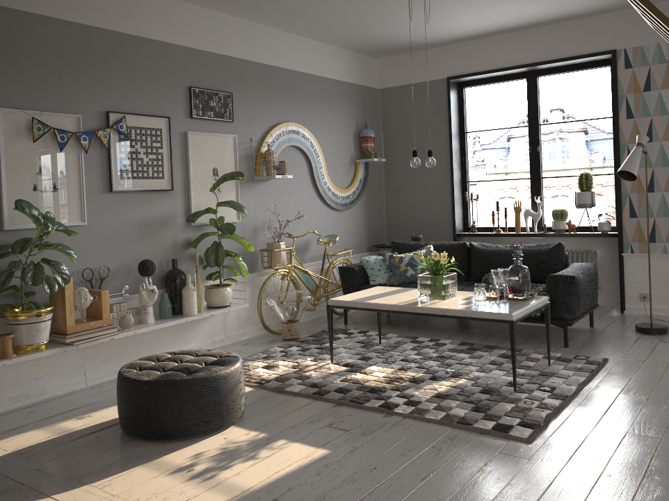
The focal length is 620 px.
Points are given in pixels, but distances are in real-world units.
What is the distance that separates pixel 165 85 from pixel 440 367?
312 cm

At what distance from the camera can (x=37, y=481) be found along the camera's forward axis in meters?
2.97

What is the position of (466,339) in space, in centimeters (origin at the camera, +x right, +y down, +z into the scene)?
(115, 77, 539)

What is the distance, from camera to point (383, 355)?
16.2ft

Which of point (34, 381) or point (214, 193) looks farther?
point (214, 193)

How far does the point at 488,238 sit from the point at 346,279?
2083 millimetres

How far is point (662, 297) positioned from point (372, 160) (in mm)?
3297

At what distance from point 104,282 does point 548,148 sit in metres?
35.8

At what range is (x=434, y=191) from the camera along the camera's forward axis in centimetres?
733

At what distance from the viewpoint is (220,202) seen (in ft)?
17.1

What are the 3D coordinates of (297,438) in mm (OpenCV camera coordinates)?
(-199, 1002, 3371)

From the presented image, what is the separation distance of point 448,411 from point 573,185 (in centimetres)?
3544

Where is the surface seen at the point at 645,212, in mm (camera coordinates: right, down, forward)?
(3048, -376, 6024)

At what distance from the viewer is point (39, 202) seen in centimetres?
414

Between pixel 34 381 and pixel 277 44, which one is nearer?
pixel 34 381

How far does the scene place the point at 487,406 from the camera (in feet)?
12.0

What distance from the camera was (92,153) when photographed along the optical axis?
4.47 metres

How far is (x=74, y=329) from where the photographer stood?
13.5ft

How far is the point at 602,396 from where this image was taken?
3.80 m

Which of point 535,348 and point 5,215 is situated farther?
point 535,348

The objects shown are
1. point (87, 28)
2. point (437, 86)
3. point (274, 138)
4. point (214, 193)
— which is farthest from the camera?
point (437, 86)

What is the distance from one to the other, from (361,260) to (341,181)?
121 centimetres

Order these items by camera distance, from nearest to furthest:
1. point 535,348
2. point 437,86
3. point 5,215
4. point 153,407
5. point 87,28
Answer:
1. point 153,407
2. point 5,215
3. point 87,28
4. point 535,348
5. point 437,86
